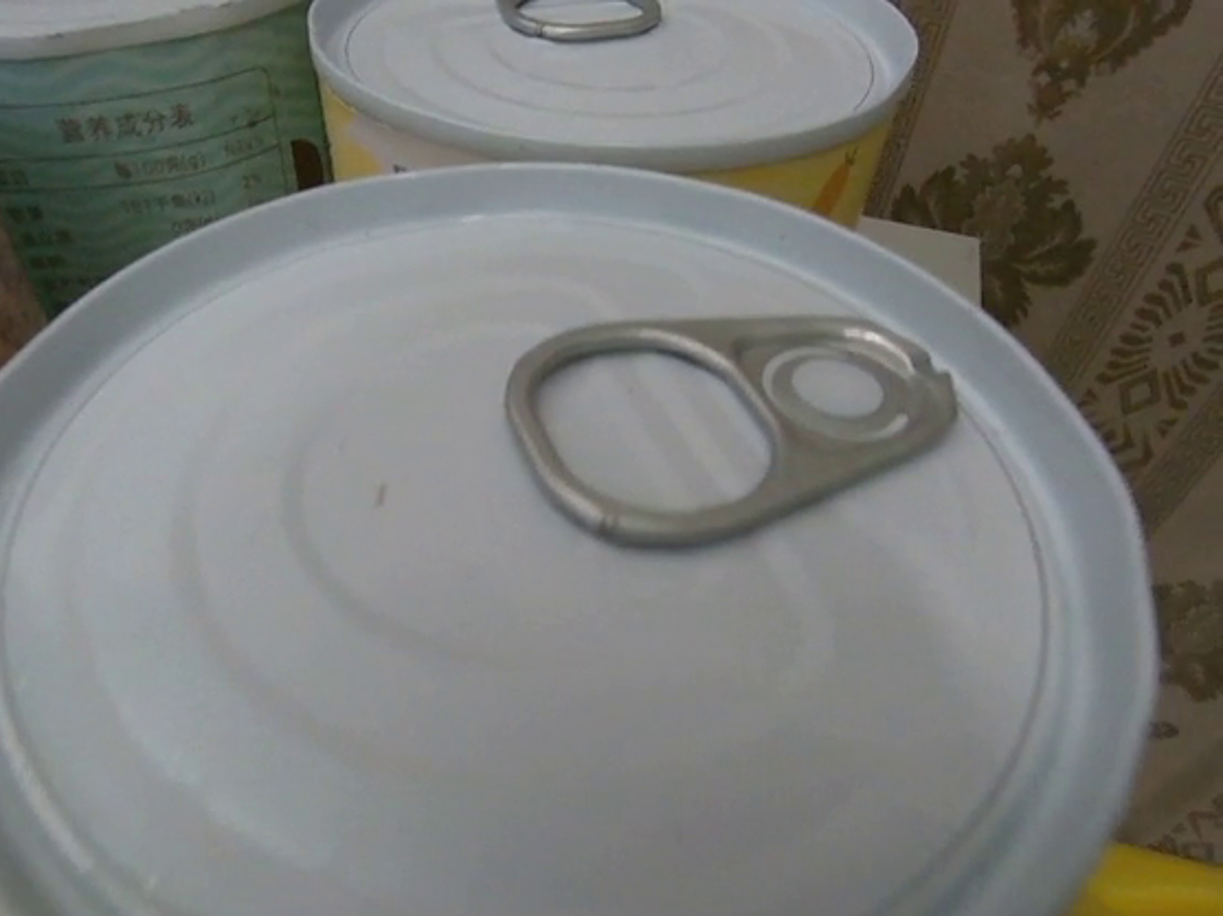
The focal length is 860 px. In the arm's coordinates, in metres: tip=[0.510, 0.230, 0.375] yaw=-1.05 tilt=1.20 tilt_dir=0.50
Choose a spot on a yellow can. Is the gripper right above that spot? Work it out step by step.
Yellow can: at (767, 97)
Where the gripper would land: (537, 853)
Gap right in the picture ≈ 0.025 m
Gap up in the picture ≈ 0.059 m
Picture right, in the arm's axes = (cos(yaw), sin(yaw)) = (cos(-1.05), sin(-1.05)) = (0.498, -0.867)
Picture up, in the arm's axes = (-sin(yaw), cos(yaw)) = (0.867, 0.498)
Move = gap right × picture right + gap up × picture up = 0.025 × (0.498, -0.867) + 0.059 × (0.867, 0.498) = (0.064, 0.008) m
Target = tip + move = (0.510, 0.230) + (0.064, 0.008) = (0.574, 0.238) m
Length of the move = √(0.064² + 0.008²) = 0.064 m
Lined up (within 0.02 m)? 0.064 ≥ 0.02, so no
